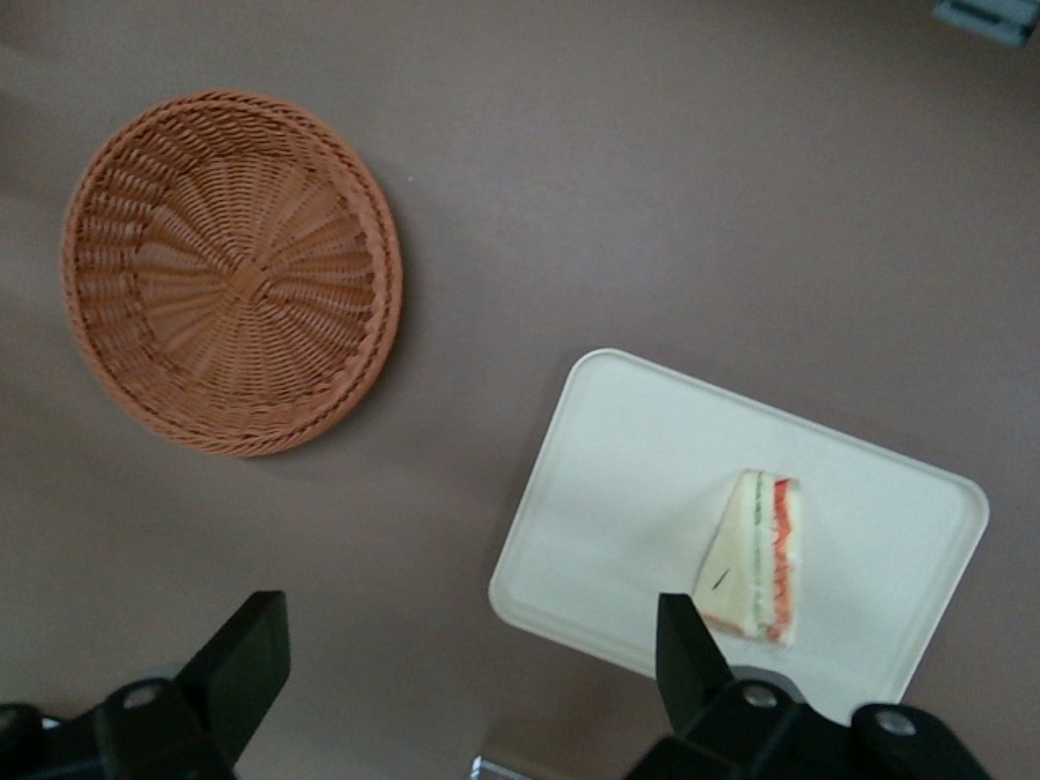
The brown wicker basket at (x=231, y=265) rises 58 mm from the table.
